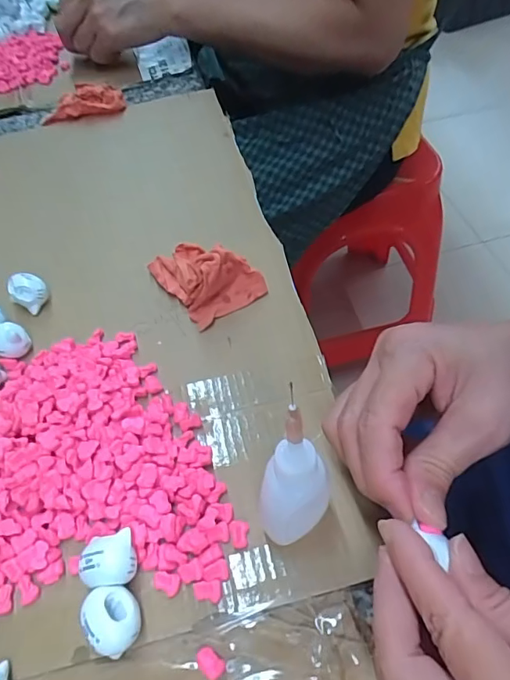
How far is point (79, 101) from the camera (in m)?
0.464
